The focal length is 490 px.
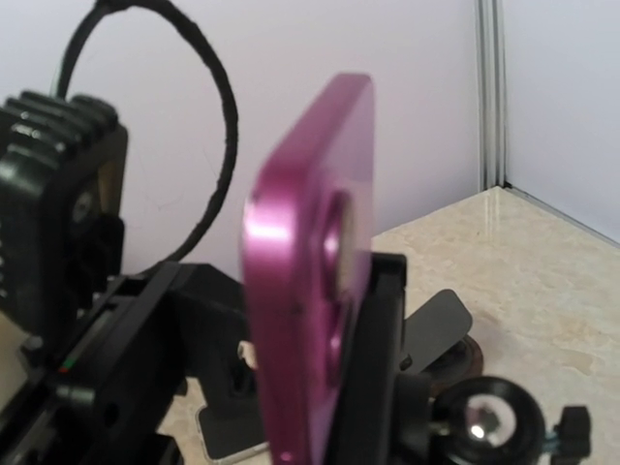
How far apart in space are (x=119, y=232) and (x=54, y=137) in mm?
44

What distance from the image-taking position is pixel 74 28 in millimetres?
477

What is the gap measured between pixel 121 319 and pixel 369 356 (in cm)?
8.6

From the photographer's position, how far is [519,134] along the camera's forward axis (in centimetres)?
73.1

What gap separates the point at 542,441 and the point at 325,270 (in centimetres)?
7.4

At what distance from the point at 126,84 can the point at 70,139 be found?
0.49 metres

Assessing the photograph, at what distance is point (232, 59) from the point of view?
0.57 m

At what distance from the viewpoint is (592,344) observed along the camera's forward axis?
0.46 m

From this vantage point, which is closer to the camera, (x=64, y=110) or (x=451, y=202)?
(x=64, y=110)

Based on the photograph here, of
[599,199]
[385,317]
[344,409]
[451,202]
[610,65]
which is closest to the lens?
[344,409]

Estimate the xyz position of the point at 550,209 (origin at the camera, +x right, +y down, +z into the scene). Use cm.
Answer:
(37.2, -3.5, 70.2)

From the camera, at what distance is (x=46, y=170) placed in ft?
0.28

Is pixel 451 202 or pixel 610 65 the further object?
pixel 451 202

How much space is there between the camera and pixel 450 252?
2.096 ft

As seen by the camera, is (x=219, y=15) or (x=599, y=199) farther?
(x=599, y=199)

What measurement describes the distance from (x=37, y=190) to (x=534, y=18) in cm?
70.2

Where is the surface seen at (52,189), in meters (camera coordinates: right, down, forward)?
(-0.047, -0.008, 0.086)

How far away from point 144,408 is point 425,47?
2.122 feet

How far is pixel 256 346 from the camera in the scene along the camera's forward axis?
0.206 ft

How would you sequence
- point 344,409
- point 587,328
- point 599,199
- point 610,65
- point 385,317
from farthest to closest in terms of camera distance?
point 599,199, point 610,65, point 587,328, point 385,317, point 344,409

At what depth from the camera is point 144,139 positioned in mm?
565

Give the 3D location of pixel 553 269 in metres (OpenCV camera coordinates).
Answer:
(0.305, 0.045, 0.567)

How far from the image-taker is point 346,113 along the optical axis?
0.253 ft
